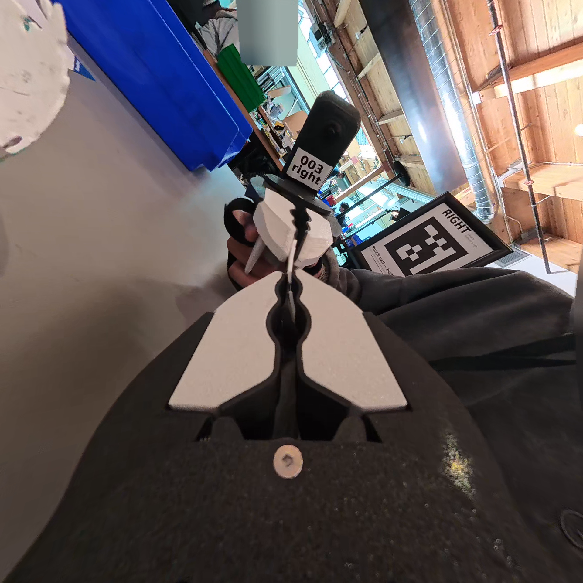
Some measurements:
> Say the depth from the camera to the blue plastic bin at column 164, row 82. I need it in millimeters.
about 322 mm
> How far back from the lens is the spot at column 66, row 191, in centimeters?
about 17.9 cm
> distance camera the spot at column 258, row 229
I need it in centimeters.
about 16.7 cm
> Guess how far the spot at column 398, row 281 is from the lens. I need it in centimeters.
about 43.4 cm
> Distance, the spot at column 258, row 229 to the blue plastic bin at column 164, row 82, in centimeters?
about 31.6 cm
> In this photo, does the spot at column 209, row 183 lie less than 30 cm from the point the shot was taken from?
nope
